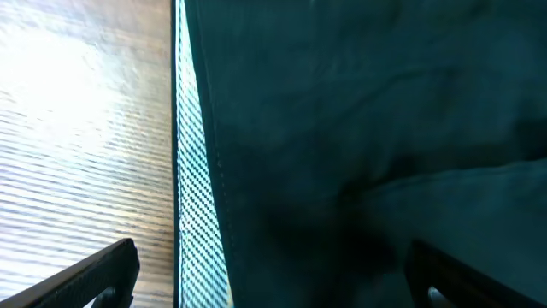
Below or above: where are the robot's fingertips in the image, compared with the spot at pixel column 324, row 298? above
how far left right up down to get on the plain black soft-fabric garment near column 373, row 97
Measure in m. 0.051 meters right, then 0.036 meters up
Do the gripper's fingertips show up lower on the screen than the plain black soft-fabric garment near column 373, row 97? yes
